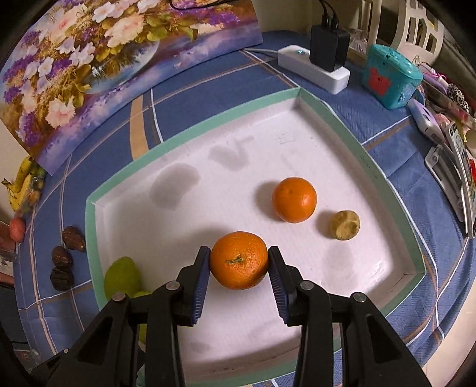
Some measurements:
Query: From the camera's view, which side of the green fruit located at (x=123, y=276) should you push, left or right, to slide it away from the power strip?
Result: right
Query: Where should a robot be, left or right of the green fruit located at (x=123, y=276), to pull it away from the side edge of the picture it's nearest?
Result: right
